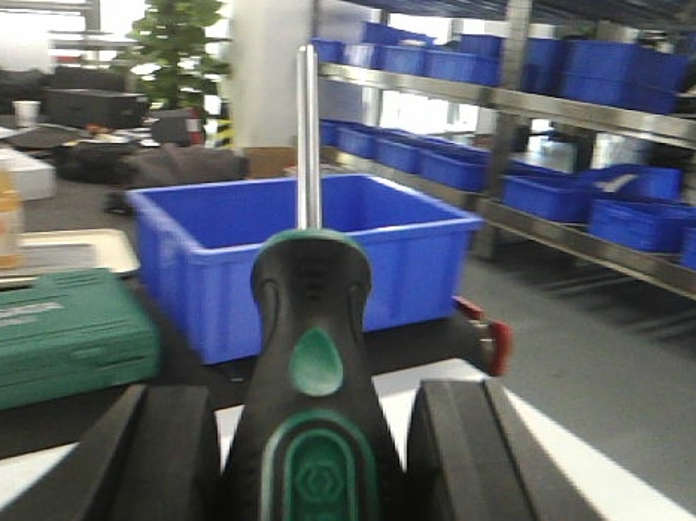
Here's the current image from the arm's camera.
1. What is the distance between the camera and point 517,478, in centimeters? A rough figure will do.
Estimated at 9 centimeters.
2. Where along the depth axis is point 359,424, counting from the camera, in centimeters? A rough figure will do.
Roughly 10 centimeters from the viewpoint.
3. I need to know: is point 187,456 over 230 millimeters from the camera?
No.
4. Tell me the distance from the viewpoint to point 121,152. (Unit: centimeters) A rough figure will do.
About 192 centimeters.
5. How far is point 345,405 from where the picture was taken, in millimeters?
103 millimeters or so.
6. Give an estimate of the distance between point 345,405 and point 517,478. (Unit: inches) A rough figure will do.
I'd say 1 inch.
